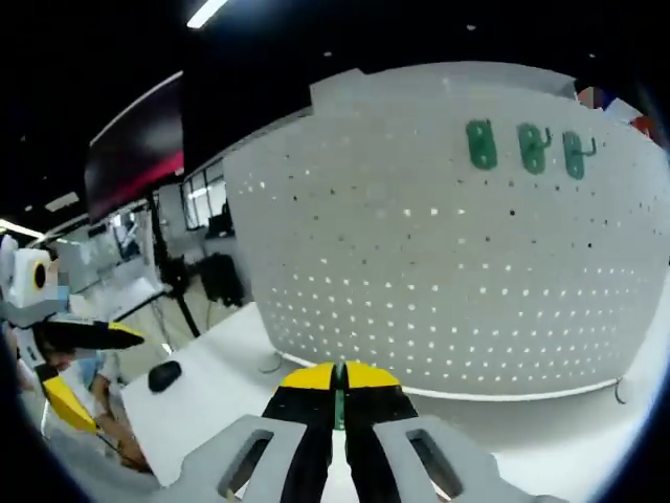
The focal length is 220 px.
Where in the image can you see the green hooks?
[532,149]

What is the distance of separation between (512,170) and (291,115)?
13.709 feet

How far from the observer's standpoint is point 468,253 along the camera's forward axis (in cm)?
18.4

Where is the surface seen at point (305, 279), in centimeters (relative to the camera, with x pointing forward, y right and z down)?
(29.3, -4.5, 2.6)

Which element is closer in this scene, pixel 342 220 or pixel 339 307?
pixel 342 220

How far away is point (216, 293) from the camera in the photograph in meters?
2.372

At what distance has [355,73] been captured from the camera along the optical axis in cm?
214.2

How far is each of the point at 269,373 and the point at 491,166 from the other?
1.450 feet

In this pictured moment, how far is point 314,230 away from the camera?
0.844 ft

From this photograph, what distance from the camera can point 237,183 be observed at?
0.293 metres

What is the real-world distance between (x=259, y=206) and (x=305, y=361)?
280 millimetres

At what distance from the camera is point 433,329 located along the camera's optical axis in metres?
0.229

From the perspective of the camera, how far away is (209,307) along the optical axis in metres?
2.426

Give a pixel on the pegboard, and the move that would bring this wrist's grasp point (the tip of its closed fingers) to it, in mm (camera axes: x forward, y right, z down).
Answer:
(441, 284), offset (80, 92, -30)

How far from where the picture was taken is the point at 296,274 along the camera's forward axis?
0.297 meters

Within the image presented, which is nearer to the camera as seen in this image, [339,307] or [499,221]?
[499,221]

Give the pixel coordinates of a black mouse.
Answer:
[161,375]

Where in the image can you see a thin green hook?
(338, 406)

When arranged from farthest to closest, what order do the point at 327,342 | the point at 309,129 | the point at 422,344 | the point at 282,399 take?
the point at 327,342
the point at 422,344
the point at 309,129
the point at 282,399

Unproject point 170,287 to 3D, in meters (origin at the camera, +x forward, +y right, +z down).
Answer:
(0.603, -0.585, 0.098)

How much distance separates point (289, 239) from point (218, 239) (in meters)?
2.612
